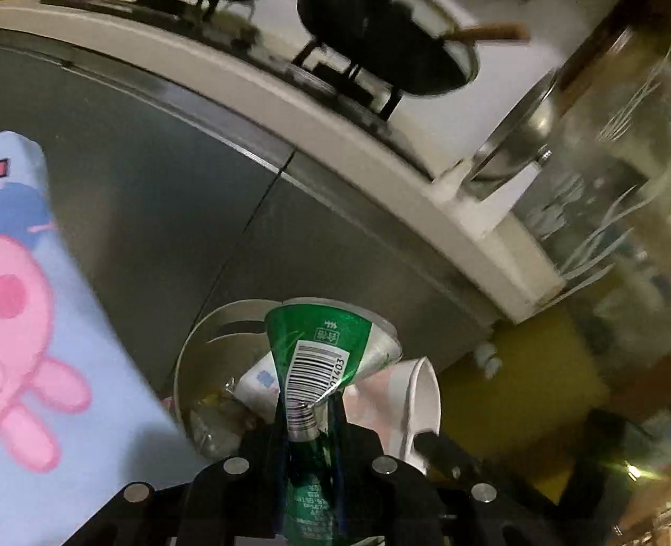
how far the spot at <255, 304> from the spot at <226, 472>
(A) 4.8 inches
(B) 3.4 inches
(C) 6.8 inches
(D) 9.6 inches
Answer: (D)
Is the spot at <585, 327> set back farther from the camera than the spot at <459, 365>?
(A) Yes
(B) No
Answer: (B)
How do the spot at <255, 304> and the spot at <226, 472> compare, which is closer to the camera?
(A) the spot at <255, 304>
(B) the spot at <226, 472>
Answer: (B)
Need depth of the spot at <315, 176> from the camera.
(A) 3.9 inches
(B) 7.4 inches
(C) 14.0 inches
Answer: (C)
